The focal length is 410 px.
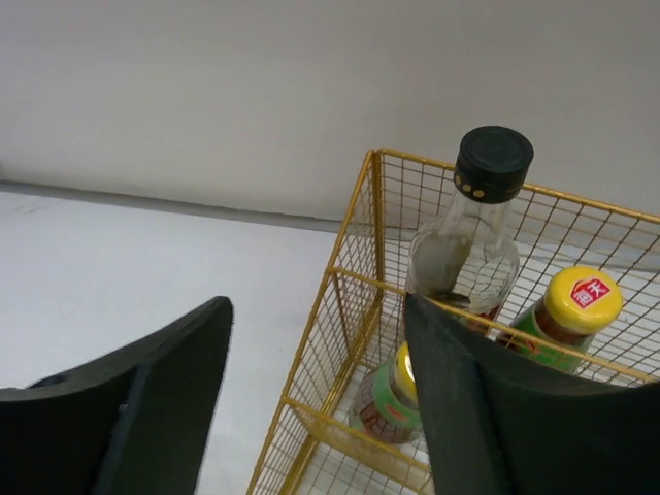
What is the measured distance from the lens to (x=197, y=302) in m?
0.488

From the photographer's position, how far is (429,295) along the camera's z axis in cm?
24.0

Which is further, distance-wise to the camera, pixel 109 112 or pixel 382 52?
pixel 109 112

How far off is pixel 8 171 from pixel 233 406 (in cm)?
56.1

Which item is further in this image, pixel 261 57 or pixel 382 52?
pixel 261 57

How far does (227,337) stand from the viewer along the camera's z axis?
14.4cm

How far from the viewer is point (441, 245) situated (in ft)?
0.751

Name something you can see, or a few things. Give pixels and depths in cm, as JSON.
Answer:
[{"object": "black-capped bottle", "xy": [485, 221], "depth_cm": 19.9}]

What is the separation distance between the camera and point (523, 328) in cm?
23.7

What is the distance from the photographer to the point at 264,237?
53.3 centimetres

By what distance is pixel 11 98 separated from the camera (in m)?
0.507

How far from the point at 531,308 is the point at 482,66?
21.7cm

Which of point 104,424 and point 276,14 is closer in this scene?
point 104,424

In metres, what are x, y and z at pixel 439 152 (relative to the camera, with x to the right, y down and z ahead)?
(0.112, -0.102, 0.422)

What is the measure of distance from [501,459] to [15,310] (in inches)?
24.40

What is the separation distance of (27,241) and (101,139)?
195 millimetres

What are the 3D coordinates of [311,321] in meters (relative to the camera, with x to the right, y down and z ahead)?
(-0.013, 0.045, 0.259)

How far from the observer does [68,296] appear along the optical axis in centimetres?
51.5
